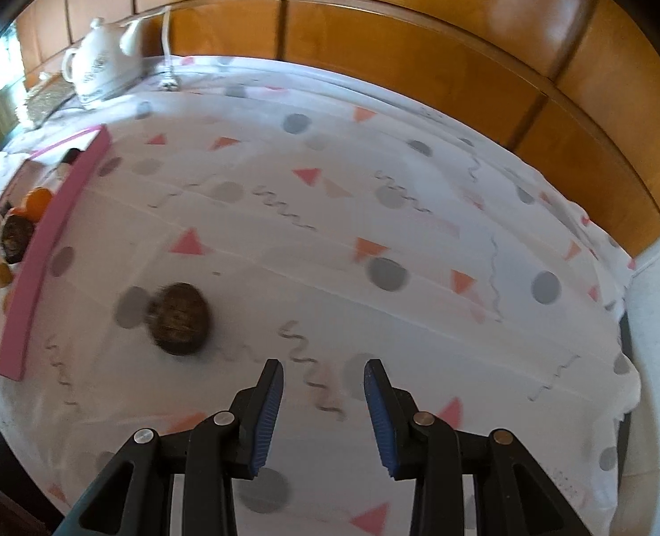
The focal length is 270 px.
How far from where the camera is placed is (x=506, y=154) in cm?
31.6

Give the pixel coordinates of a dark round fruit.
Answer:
[179, 318]

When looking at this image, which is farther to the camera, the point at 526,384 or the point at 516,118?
the point at 516,118

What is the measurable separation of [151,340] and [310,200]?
0.530 feet

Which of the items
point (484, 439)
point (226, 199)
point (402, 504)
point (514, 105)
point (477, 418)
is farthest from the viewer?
point (514, 105)

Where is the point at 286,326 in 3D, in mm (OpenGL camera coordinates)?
(-27, -36, -166)

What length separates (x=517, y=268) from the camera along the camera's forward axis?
207 millimetres

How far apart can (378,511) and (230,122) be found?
37.8 centimetres

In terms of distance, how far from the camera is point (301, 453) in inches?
4.94

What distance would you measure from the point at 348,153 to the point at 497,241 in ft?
0.556

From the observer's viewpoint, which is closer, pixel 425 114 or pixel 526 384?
pixel 526 384

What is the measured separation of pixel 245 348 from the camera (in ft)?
0.505

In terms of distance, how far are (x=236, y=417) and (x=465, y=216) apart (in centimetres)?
24.4

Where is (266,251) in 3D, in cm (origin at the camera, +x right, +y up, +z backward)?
(-4.5, 1.2, -19.1)

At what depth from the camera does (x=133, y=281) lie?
6.26 inches

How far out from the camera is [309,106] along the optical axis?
27.3cm

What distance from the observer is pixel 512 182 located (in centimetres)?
24.8

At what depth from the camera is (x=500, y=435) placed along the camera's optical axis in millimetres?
60
